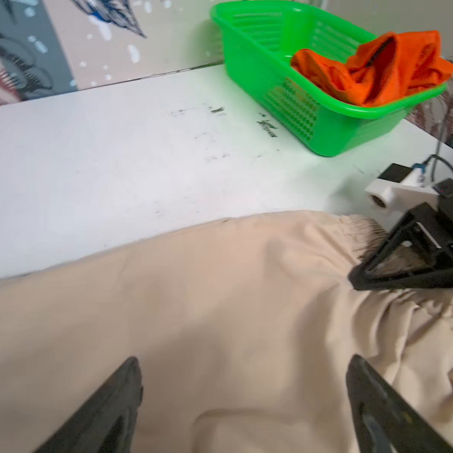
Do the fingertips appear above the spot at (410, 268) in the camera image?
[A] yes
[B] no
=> [B] no
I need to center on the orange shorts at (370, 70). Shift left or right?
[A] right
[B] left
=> [A] right
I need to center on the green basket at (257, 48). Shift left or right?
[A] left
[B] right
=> [B] right
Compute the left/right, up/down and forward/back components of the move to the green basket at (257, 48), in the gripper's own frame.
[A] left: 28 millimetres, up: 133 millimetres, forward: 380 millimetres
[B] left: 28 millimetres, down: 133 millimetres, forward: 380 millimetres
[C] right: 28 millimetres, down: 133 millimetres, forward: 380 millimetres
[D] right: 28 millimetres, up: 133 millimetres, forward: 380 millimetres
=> [D] right: 28 millimetres, up: 133 millimetres, forward: 380 millimetres
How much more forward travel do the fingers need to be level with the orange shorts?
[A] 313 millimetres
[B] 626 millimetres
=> [A] 313 millimetres
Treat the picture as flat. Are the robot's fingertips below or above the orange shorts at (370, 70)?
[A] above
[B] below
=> [B] below
